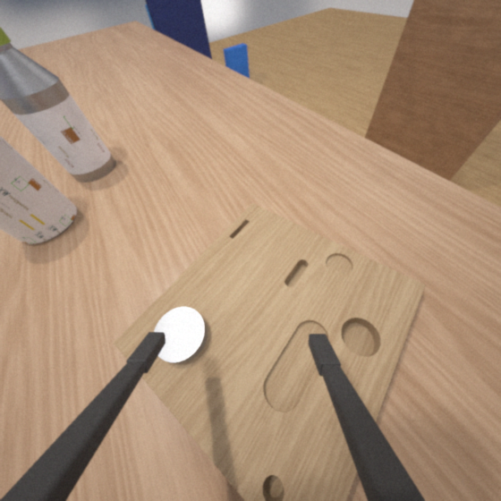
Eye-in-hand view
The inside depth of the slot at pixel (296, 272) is 1.0 cm.
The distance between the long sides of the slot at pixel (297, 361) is 2.6 cm.
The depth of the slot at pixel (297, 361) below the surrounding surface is 0.5 cm.
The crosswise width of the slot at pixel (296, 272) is 1.0 cm.
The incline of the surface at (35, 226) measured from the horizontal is 90°.
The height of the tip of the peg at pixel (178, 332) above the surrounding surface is 1.1 cm.
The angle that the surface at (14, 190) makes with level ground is 90°.
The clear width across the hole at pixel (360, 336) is 2.8 cm.
